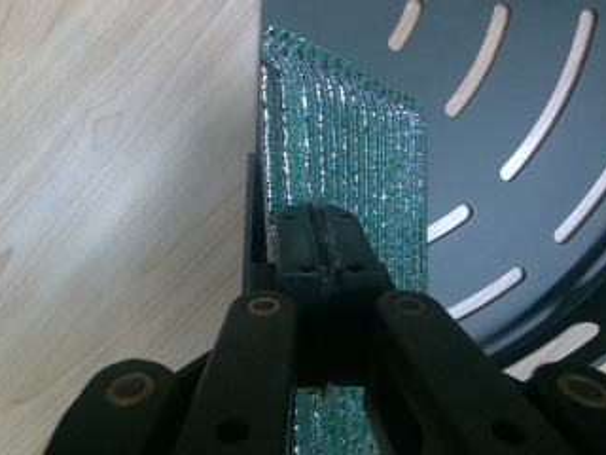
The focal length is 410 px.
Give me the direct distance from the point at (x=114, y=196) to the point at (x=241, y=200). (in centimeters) Best guess: 6.0 centimeters.
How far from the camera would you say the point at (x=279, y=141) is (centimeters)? Maybe 12.6 centimeters.
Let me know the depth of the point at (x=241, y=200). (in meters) 0.192 meters, roughly.
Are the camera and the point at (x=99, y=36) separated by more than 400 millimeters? No
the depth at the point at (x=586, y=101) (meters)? That's 0.201 meters.
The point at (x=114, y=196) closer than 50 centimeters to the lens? Yes
